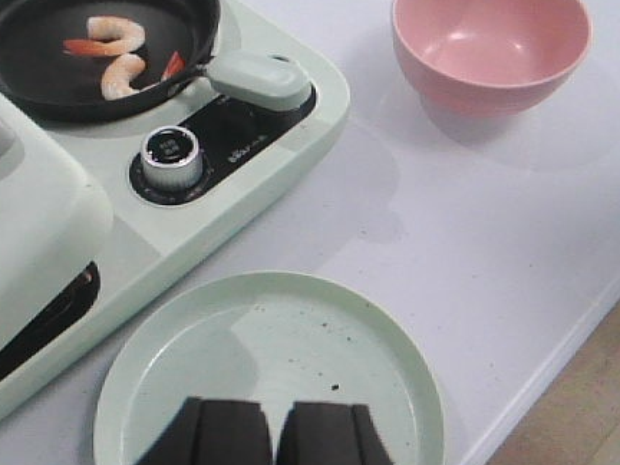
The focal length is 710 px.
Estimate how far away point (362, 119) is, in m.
0.516
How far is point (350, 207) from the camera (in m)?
0.476
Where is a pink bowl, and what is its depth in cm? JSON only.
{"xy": [485, 48], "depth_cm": 52.2}
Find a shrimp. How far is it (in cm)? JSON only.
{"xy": [125, 66], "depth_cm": 45.1}
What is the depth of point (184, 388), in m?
0.401
